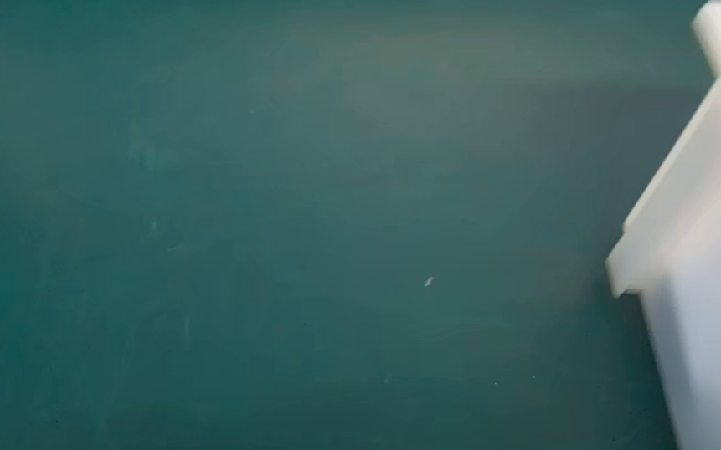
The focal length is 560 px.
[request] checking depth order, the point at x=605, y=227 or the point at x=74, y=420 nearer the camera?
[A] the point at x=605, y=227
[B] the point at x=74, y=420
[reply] B
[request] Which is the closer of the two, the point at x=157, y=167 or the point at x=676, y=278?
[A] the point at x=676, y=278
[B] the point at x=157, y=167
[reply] A
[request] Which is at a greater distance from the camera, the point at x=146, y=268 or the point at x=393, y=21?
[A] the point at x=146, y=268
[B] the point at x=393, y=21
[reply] B
